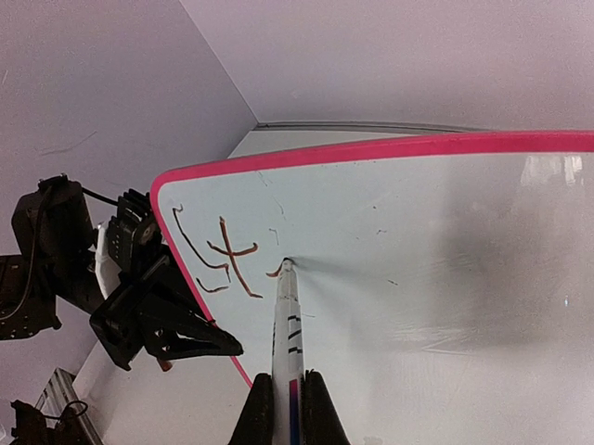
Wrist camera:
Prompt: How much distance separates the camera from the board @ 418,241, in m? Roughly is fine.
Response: 0.11 metres

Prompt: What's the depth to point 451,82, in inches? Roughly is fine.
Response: 17 inches

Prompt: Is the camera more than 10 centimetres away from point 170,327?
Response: Yep

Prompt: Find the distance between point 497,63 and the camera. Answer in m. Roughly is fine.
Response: 0.36 metres

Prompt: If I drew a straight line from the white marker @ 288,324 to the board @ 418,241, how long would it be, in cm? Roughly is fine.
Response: 6 centimetres

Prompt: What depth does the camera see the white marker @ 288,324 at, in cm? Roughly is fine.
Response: 11 centimetres

